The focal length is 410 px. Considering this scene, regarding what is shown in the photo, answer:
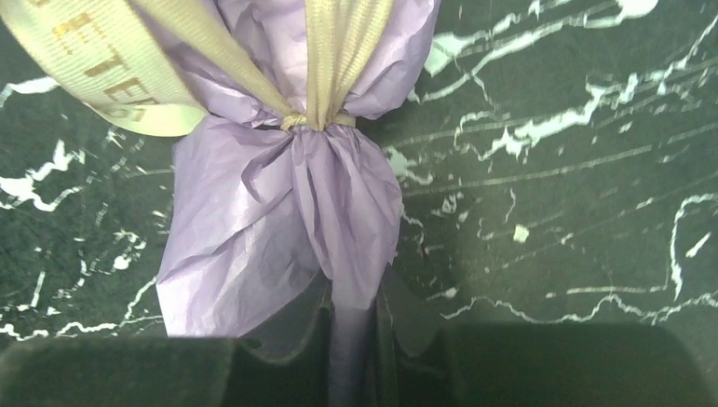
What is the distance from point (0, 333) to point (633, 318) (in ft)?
0.913

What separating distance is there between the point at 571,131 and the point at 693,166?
0.046 metres

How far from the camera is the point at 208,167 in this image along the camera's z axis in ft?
0.429

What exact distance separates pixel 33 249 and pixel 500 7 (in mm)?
233

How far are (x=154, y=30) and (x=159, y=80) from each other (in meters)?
0.014

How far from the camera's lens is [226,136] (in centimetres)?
13.2

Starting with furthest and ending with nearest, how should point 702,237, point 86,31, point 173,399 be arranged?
point 702,237 → point 86,31 → point 173,399

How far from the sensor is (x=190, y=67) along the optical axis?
127 millimetres

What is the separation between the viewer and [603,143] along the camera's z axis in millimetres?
156

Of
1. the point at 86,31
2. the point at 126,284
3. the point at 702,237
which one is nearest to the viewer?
the point at 86,31

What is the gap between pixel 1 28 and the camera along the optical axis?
0.636 ft

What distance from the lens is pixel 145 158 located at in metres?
0.181

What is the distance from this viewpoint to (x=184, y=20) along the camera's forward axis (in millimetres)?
115

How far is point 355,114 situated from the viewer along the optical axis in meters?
0.133

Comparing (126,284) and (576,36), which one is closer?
(576,36)

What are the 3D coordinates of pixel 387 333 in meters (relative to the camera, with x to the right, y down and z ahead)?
(0.006, 0.026, 0.080)

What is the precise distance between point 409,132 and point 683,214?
0.357 feet

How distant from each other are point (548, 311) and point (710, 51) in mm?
116

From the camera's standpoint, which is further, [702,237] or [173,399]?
[702,237]

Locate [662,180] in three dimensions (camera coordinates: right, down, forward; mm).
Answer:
(116, -9, 152)

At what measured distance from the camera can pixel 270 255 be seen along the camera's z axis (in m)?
0.130

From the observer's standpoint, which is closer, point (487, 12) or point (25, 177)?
point (487, 12)

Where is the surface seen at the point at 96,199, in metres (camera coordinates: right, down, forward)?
(-0.120, -0.002, 0.184)
